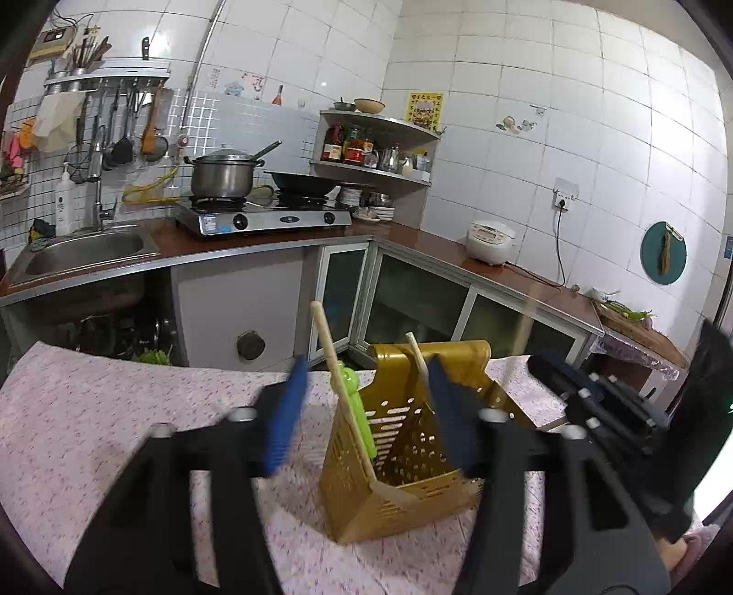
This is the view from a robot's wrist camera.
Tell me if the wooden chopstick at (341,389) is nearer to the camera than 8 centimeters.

no

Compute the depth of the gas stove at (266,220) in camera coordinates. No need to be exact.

92 centimeters

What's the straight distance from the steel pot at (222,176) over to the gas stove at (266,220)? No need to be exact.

22 centimeters

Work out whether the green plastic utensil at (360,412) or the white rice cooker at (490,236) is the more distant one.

the white rice cooker

